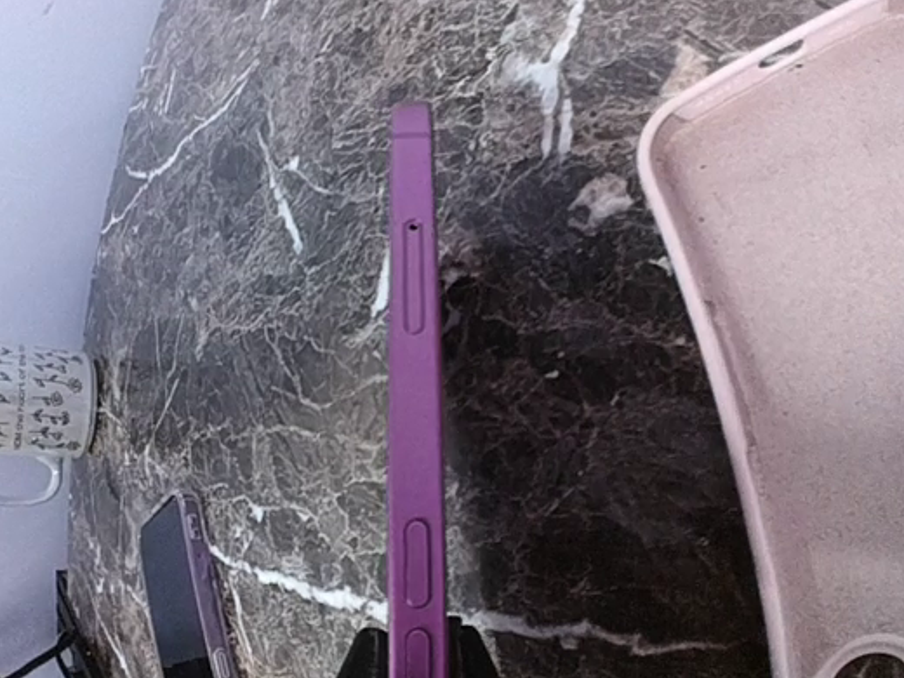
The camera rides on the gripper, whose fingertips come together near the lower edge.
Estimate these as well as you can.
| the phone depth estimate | 84 mm |
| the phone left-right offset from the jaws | Left 1 mm |
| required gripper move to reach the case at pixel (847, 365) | Right 74 mm / up 48 mm / forward 13 mm |
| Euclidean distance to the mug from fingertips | 397 mm |
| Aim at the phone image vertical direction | Up |
